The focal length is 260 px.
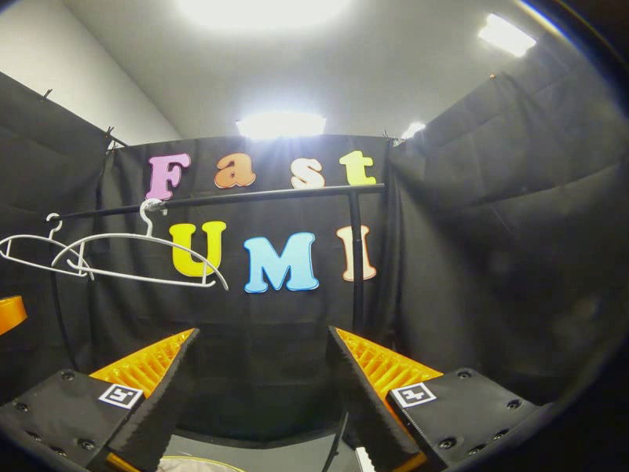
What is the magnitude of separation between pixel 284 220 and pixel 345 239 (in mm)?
316

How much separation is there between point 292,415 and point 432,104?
12.035 ft

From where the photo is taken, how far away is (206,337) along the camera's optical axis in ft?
3.222

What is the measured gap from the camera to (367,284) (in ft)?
3.814

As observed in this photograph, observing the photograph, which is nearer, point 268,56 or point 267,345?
point 267,345

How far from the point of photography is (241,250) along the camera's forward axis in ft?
3.764

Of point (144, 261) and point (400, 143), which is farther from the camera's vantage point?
point (400, 143)

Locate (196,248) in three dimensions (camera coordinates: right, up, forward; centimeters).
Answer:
(-56.9, -7.5, 112.8)

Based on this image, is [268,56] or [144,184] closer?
[144,184]

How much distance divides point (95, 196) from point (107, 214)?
99.9cm

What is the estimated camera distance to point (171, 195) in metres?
1.193

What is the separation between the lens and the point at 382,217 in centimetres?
125.5

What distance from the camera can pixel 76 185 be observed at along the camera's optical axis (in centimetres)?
89.0

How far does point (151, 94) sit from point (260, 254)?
272.9 cm

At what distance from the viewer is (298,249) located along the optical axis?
1177 millimetres

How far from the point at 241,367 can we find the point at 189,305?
405 millimetres

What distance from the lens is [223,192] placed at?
1.236 metres

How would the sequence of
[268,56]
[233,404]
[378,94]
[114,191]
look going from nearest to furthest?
1. [233,404]
2. [114,191]
3. [268,56]
4. [378,94]

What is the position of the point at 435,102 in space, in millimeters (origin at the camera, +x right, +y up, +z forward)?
(1659, 1852, 2515)

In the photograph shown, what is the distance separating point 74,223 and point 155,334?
0.780 metres

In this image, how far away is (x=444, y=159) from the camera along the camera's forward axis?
921 millimetres

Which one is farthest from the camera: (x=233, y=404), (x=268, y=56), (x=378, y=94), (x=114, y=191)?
(x=378, y=94)

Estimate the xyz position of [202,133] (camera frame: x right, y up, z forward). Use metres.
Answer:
(-1.552, 1.687, 3.065)
